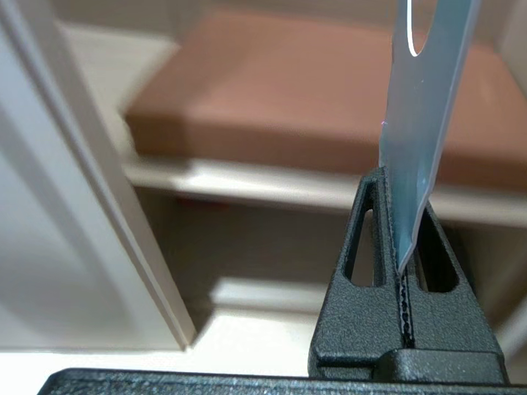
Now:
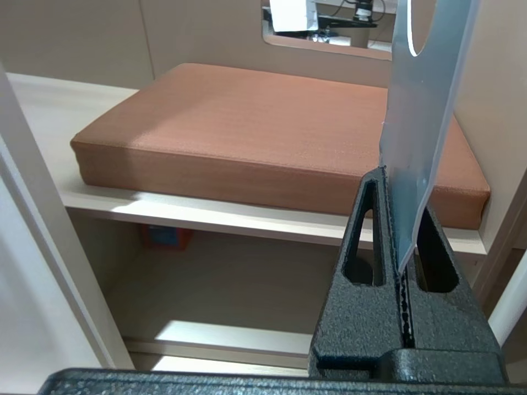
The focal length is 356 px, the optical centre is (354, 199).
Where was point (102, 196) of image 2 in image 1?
[158, 164]
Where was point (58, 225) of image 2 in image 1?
[127, 203]
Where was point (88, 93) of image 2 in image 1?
[107, 44]
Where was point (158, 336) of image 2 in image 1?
[210, 293]
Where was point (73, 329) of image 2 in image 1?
[147, 300]
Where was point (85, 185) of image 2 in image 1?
[138, 155]
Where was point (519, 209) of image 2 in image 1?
out of view
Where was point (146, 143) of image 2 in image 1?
[202, 113]
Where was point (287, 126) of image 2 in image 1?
[341, 87]
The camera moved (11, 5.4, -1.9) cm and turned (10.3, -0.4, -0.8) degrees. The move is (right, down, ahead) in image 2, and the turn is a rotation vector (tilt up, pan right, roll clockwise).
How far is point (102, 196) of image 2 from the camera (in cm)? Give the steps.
In image 1: (158, 164)
Lens distortion: small
Corrected for the turn = (158, 164) rotated by (-10.3, 0.4, 0.8) degrees = (162, 225)
Parallax in x = 162 - 102 = 60 px
Pixels from centre = 162 - 354 = -192 px
Depth = (focal length × move right - pixels from centre × move ahead) / parallax = (356 × 11 - (-192) × (-1.9)) / 60 = (3916 - 364.8) / 60 = 3551.2 / 60 = 59.2 cm
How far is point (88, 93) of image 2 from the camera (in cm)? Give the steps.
In image 1: (107, 44)
Lens distortion: small
Corrected for the turn = (107, 44) rotated by (-10.3, 0.4, 0.8) degrees = (127, 113)
Parallax in x = 127 - 88 = 39 px
Pixels from centre = 127 - 354 = -227 px
Depth = (focal length × move right - pixels from centre × move ahead) / parallax = (356 × 11 - (-227) × (-1.9)) / 39 = (3916 - 431.3) / 39 = 3484.7 / 39 = 89.4 cm
